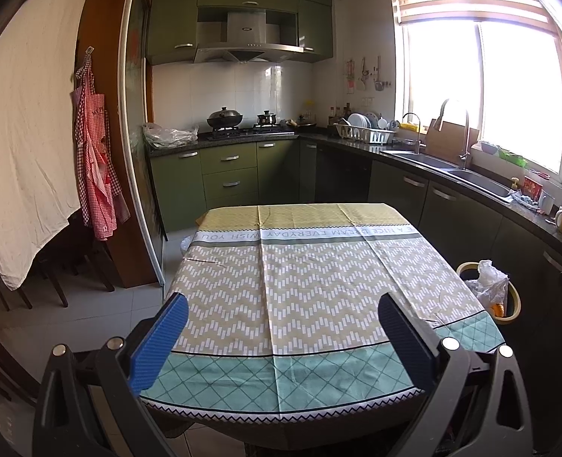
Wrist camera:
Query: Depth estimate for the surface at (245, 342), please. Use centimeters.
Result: The surface at (245, 342) sits about 29.1cm away.
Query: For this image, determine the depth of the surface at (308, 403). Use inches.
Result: Roughly 8.2in from the viewpoint.
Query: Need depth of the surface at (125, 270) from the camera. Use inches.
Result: It's 49.6in away.
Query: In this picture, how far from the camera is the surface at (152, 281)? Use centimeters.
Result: Somewhere near 136.4cm.
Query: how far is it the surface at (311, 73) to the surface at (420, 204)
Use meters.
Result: That's roughly 2.058m.
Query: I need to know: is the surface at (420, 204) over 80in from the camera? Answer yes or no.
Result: No.
